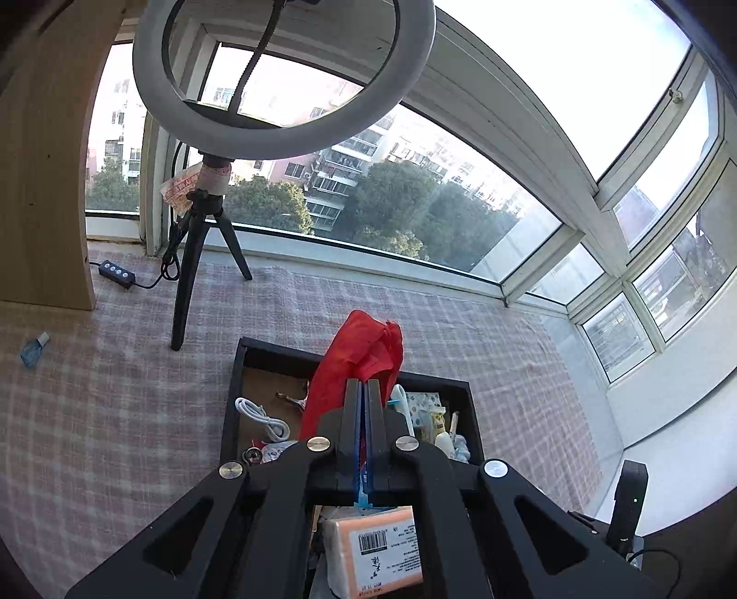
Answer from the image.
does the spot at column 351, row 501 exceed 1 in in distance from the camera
yes
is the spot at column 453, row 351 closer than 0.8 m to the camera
yes
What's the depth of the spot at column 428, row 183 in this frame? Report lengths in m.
0.45 m
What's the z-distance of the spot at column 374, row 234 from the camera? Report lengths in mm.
527 mm
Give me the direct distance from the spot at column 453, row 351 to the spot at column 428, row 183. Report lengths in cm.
32 cm
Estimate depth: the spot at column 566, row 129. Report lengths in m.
0.36 m
